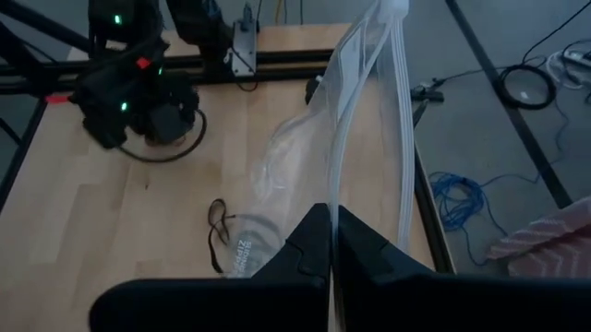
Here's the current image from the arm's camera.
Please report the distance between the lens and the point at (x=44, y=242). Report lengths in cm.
~48.6 centimeters
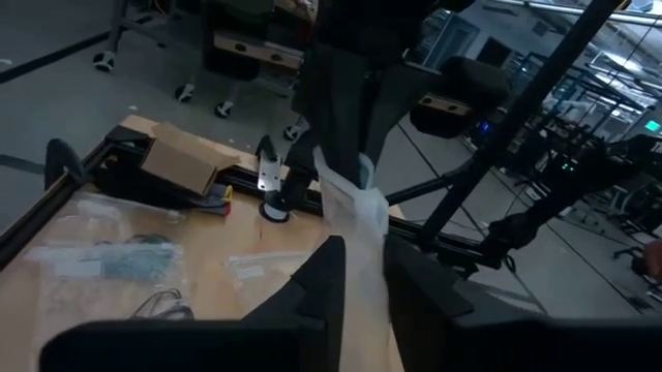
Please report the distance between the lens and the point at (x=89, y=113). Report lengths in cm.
~194.8 centimeters
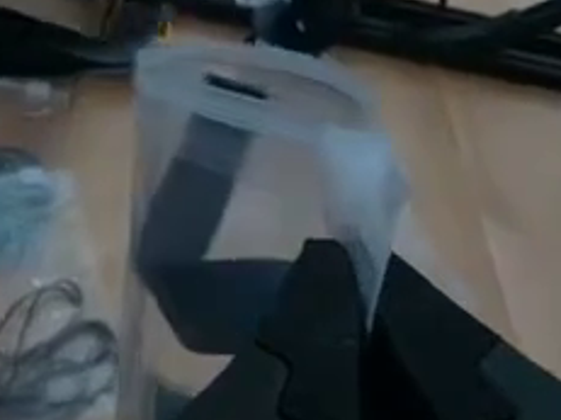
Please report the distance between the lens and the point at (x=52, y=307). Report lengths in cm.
~43.4 centimeters
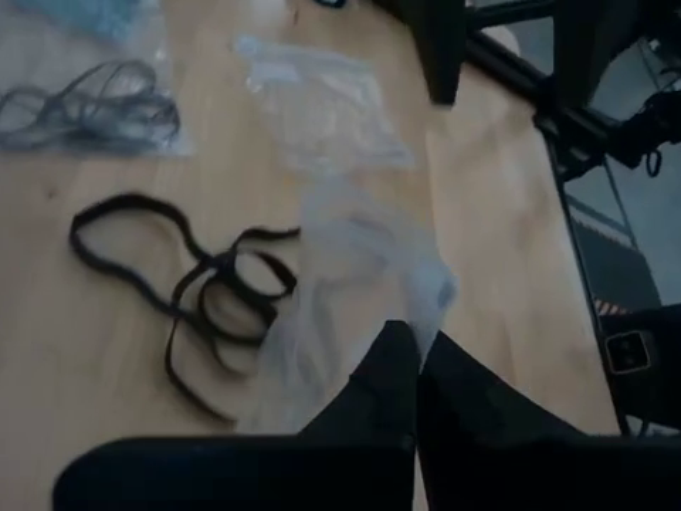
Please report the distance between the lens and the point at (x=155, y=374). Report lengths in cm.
~27.4 centimeters
